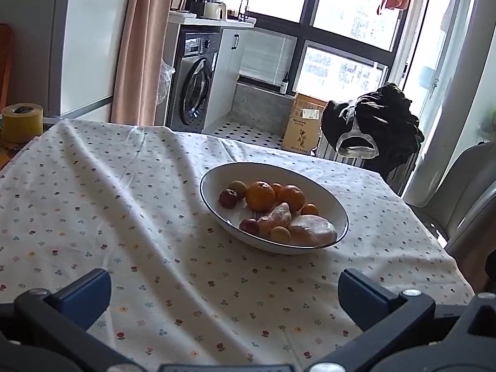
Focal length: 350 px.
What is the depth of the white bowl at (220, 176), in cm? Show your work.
Physical size ~ 20.3 cm
Edge pixels: (200, 186), (346, 231)
Size in pixels = sqrt((346 - 200)**2 + (231 - 186)**2) = 153 px
Distance from the camera = focal length * physical size / size in pixels = 350 * 20.3 / 153 = 46.4 cm
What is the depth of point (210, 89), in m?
2.361
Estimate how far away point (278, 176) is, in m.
0.546
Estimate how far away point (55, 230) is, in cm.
36.6
